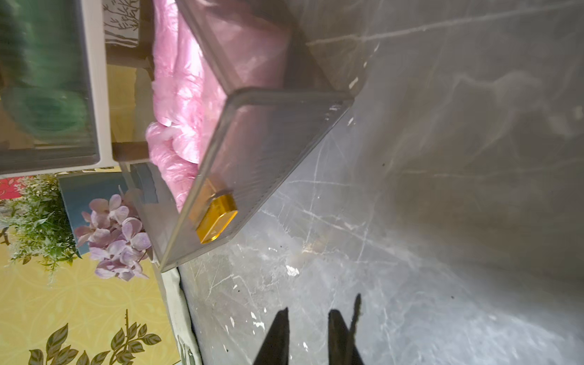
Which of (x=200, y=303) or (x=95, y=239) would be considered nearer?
(x=95, y=239)

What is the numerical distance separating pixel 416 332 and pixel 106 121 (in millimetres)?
246

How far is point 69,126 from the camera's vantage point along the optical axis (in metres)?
0.179

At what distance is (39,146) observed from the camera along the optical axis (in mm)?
178

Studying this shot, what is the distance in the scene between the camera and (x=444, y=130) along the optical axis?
93 mm

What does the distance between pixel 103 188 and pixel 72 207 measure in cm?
5.3

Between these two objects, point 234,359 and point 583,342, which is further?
point 234,359

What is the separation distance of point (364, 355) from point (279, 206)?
0.107m

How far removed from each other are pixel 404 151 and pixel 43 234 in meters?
0.524

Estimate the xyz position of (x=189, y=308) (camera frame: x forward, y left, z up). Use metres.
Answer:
(0.443, 0.188, -0.218)

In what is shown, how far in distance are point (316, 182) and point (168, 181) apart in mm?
121

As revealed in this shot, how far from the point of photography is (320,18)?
0.129m

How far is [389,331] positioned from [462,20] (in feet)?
0.454

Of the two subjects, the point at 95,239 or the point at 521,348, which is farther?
the point at 95,239

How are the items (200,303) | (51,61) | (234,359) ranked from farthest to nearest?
(200,303) > (234,359) > (51,61)

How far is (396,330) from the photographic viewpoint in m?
0.124

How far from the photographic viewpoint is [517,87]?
0.076 metres

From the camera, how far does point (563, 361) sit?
76mm

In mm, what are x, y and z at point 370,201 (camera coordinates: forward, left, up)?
(124, -42, -9)

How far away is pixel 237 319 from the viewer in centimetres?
28.3

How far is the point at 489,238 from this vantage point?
0.087 meters

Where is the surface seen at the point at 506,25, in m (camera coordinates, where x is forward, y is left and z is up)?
(0.075, -0.070, 0.048)

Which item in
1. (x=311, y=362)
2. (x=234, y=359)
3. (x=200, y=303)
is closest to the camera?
(x=311, y=362)
